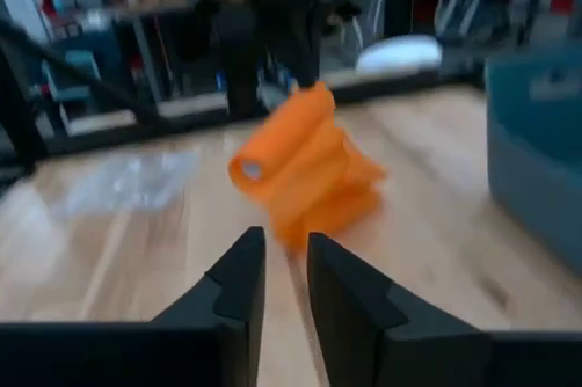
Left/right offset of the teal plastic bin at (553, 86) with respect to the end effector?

266 millimetres to the right

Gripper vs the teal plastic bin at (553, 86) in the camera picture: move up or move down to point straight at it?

up

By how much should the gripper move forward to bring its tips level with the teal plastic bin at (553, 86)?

~256 millimetres

